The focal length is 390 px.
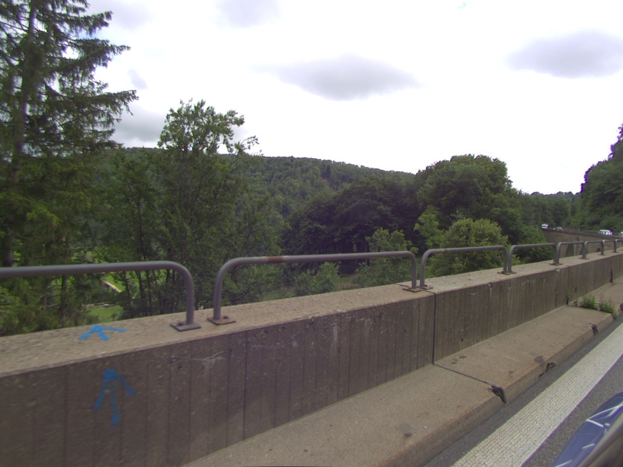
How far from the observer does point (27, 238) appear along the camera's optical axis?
1381 centimetres

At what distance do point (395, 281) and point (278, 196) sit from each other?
1798 centimetres

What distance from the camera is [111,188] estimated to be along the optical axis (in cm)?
1862

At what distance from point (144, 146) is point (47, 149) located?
6.49 metres

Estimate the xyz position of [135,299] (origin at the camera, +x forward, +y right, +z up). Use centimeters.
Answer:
(1912, -892, -324)

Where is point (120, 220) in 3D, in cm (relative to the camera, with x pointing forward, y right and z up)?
(1878, -958, 60)

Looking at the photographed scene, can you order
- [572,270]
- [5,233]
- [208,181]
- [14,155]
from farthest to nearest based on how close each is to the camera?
1. [208,181]
2. [14,155]
3. [5,233]
4. [572,270]

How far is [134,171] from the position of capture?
69.6 feet

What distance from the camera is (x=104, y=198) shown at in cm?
2191

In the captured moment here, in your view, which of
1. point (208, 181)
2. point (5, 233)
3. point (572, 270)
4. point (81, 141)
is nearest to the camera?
point (572, 270)

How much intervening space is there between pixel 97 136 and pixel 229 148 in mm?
6738

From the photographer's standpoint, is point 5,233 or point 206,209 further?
point 206,209

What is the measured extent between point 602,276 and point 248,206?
17249 mm

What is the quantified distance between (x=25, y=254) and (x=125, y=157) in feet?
32.5

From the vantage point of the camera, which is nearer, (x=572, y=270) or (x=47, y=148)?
(x=572, y=270)

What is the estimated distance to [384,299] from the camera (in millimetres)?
37627

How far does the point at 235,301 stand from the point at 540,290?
661 inches

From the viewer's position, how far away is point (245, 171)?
2146cm

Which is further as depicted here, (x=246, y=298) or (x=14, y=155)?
(x=246, y=298)

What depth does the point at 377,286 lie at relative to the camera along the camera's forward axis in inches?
1593

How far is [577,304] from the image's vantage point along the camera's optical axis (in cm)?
740

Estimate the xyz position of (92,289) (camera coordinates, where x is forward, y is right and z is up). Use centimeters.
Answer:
(2103, -1228, -304)

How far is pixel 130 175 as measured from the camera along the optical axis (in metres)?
19.7
